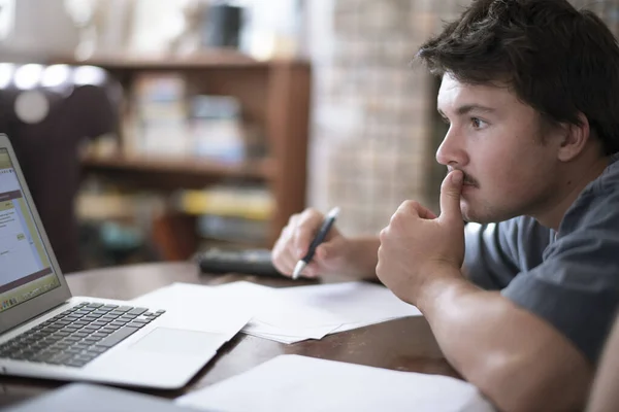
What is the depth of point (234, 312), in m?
0.991
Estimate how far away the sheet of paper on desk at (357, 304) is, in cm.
106.2
